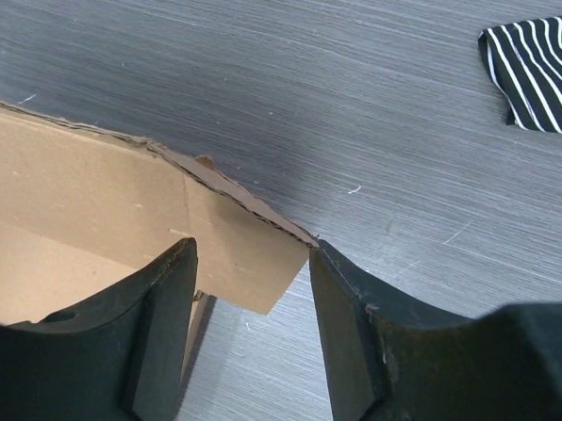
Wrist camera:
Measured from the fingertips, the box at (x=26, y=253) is 31.9 cm away.
